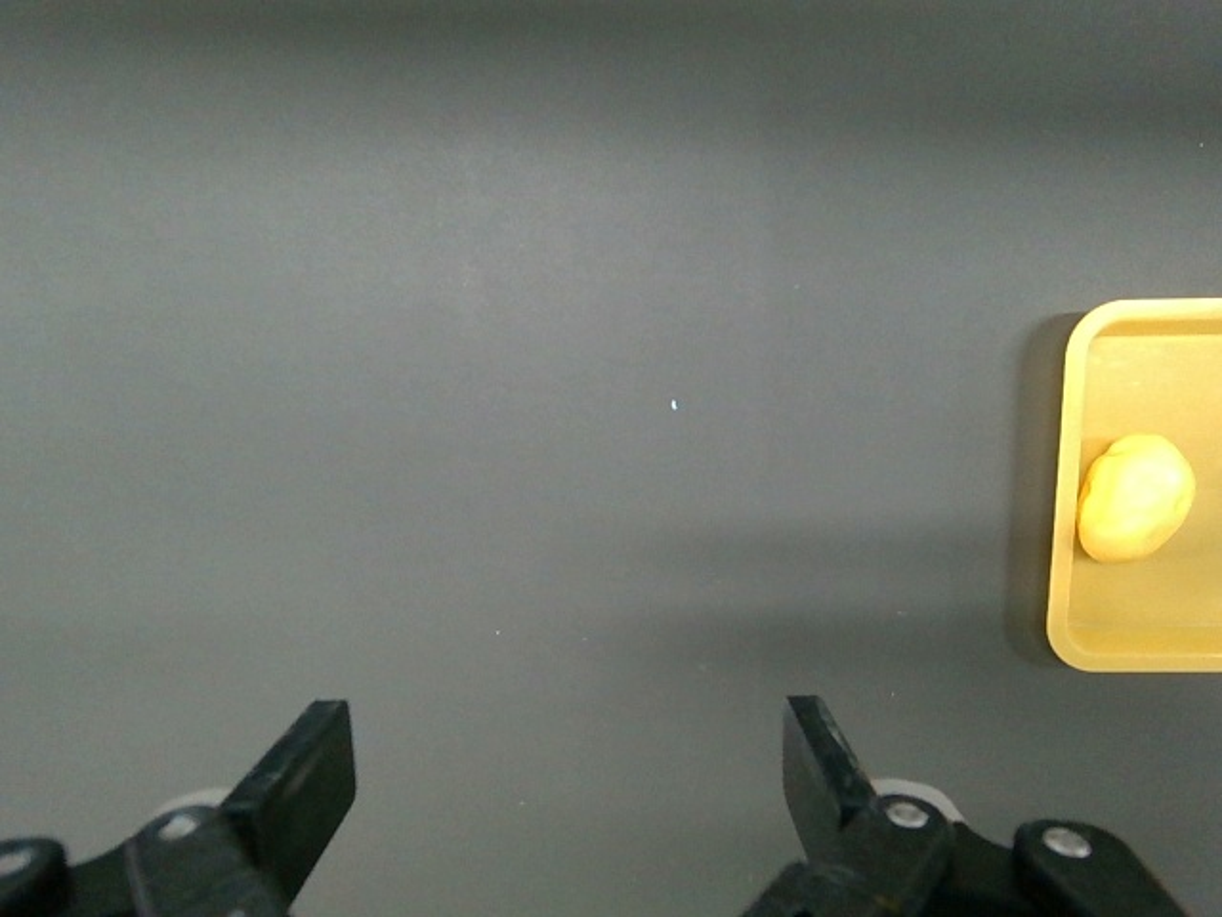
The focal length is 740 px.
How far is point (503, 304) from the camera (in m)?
0.537
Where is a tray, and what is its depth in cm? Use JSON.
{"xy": [1068, 497], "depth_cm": 51.5}
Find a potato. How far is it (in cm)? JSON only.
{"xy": [1137, 497], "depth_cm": 49.0}
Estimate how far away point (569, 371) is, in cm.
54.3
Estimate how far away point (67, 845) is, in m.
0.618
